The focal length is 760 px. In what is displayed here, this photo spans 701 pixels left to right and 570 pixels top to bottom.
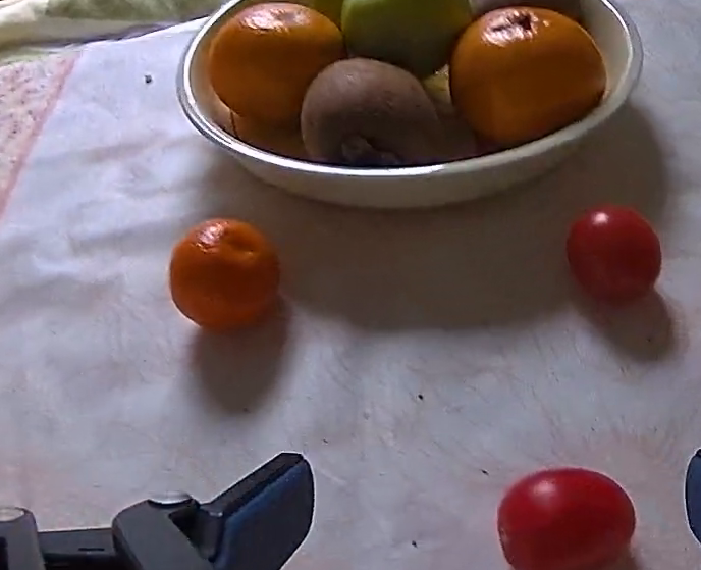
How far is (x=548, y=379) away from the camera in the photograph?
230 millimetres

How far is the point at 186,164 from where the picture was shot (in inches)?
12.88

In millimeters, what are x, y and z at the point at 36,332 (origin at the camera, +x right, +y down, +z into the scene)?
(-120, 17, 271)

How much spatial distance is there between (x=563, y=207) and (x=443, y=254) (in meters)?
0.052

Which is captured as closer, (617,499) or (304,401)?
(617,499)

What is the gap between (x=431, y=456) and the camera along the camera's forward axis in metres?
0.217

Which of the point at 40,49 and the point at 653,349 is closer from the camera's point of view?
the point at 653,349

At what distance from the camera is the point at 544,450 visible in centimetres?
21.3

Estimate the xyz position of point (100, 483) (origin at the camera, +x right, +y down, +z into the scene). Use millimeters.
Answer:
(-80, 61, 225)

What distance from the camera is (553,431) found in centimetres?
21.7

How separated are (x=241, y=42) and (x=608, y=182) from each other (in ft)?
0.522

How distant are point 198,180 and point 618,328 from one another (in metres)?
0.182

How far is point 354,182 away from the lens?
0.253m

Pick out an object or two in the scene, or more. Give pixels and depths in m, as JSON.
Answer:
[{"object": "round cream bowl", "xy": [413, 188], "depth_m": 0.255}]

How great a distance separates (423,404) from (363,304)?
0.046 meters

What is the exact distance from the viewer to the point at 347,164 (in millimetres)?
262

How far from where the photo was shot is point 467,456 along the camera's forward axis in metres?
0.216

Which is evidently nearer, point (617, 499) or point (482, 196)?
point (617, 499)
